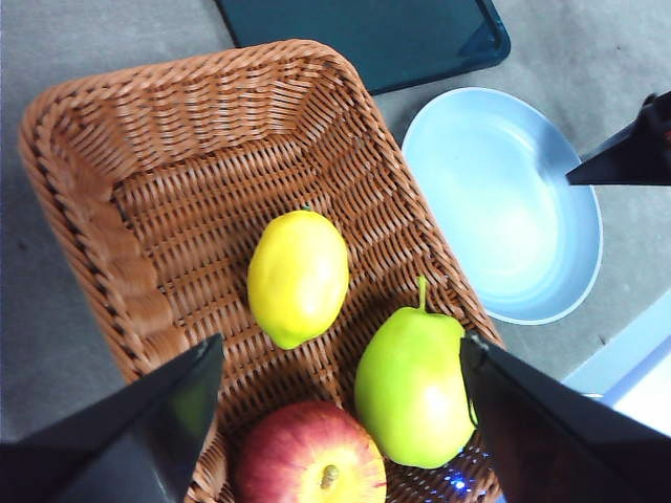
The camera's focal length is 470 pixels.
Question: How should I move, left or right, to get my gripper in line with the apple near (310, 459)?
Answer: left

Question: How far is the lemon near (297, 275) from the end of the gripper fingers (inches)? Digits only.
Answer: 5

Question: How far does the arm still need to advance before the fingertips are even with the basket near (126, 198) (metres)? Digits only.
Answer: 0.17

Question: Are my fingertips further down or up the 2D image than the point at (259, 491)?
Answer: up

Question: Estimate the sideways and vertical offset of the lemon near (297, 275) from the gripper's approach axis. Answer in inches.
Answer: left 1; down 1

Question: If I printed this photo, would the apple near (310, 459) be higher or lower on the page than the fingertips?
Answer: lower

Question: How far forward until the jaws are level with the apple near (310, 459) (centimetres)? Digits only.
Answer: 6

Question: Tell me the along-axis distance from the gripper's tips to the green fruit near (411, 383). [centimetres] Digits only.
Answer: 9

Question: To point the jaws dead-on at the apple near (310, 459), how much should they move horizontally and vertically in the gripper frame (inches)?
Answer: left 1; down 4

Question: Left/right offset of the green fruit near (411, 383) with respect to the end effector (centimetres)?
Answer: right 4

